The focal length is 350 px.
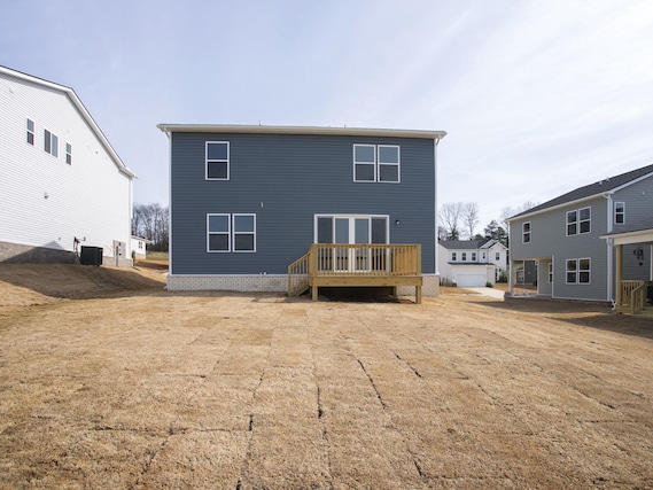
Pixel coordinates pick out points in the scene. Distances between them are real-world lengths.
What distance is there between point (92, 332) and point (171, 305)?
321cm

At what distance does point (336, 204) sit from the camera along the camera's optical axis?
13.4 meters

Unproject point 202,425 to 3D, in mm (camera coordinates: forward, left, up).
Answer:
(2821, 1001, -1451)

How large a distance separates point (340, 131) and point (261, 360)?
35.1 feet

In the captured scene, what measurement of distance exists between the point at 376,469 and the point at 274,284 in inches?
427

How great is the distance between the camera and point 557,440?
282 centimetres

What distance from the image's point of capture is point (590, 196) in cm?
1744

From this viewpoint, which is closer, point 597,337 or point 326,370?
point 326,370

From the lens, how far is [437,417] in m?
3.10

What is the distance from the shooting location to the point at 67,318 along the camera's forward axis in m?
6.74

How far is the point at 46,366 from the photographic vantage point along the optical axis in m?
3.88

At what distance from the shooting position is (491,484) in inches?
90.0

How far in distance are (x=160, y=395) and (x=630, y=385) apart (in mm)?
5150

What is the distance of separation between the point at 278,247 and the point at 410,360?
9.16m

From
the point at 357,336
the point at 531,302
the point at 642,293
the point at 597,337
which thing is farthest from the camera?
the point at 531,302

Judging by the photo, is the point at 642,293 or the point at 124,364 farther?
the point at 642,293

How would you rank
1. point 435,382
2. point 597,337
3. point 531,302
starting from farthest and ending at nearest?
point 531,302
point 597,337
point 435,382

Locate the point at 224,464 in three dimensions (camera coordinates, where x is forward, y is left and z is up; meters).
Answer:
(2.36, 0.69, -1.48)

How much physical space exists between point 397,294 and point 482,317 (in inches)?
176

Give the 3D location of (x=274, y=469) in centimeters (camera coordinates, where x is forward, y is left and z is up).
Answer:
(234, 35, -149)

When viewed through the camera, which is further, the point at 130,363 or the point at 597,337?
the point at 597,337

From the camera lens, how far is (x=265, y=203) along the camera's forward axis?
43.4 feet

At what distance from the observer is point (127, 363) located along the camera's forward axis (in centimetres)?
407
